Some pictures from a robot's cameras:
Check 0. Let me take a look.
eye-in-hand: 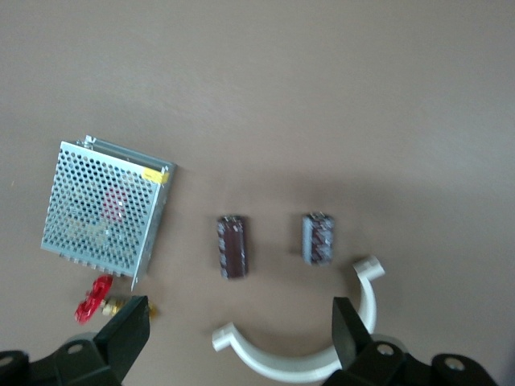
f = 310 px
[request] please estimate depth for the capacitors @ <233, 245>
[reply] approx. 31.8cm
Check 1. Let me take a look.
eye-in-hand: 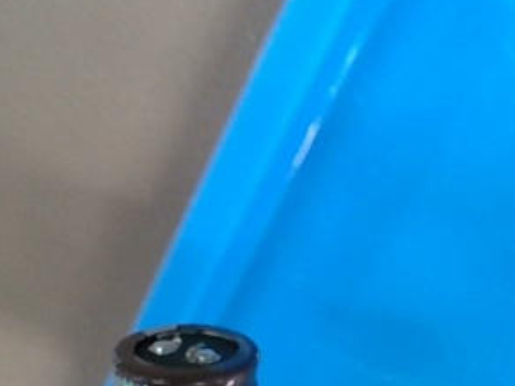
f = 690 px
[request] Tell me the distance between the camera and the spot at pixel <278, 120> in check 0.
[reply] approx. 31.6cm
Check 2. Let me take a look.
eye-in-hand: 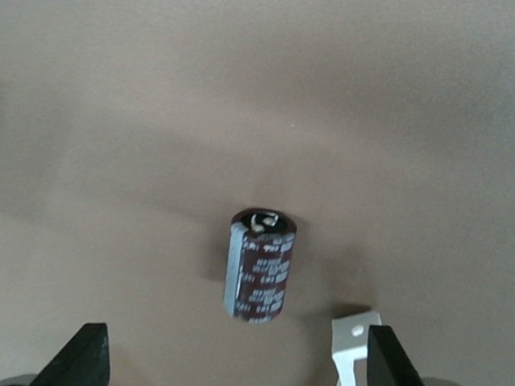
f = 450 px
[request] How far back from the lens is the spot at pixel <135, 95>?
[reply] approx. 20.2cm
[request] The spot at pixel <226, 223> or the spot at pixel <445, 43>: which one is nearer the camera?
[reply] the spot at pixel <445, 43>
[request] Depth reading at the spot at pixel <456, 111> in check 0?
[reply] approx. 31.0cm
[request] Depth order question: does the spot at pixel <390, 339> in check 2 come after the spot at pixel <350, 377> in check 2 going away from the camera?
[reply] no
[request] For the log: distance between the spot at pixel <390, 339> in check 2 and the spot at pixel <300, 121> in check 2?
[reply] approx. 10.2cm
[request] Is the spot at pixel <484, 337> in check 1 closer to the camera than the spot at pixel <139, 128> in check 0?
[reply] yes
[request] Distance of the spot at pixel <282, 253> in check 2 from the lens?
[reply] approx. 20.0cm
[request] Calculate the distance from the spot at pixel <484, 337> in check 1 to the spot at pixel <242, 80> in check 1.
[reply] approx. 11.4cm
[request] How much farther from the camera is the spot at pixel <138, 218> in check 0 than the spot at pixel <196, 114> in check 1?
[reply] 8.4cm
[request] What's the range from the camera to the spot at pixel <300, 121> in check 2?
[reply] approx. 20.1cm
